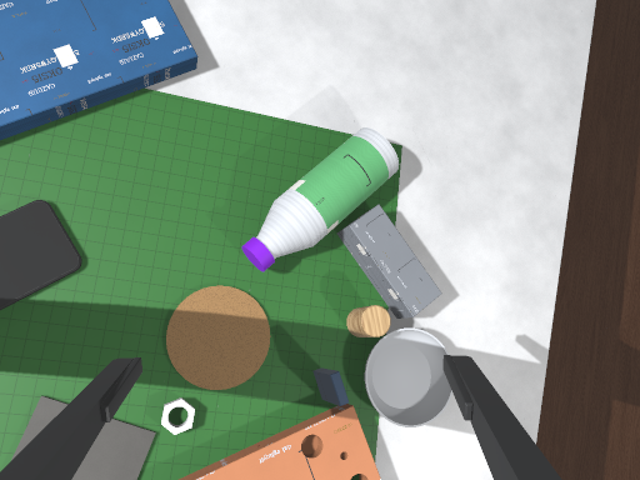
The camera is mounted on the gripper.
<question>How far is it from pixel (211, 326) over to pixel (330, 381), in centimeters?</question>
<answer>11.8</answer>
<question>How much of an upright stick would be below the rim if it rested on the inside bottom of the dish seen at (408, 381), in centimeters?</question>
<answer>2.1</answer>
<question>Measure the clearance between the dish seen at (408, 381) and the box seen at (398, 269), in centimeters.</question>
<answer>1.0</answer>
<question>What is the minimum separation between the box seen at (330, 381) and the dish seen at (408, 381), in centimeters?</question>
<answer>2.9</answer>
